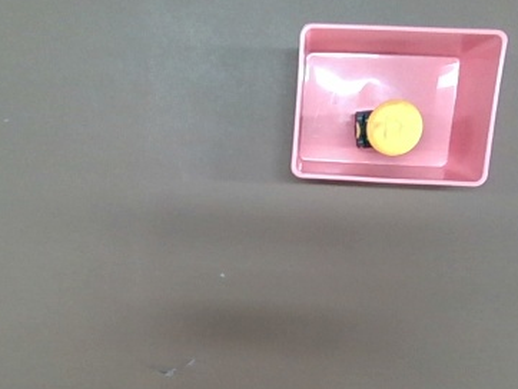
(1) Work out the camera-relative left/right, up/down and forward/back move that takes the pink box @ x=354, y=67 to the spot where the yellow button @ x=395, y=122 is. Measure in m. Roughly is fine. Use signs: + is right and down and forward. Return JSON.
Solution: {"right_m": 0.01, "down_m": 0.06, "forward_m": -0.07}
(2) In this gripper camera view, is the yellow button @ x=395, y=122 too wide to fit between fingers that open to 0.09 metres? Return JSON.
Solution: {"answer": false}
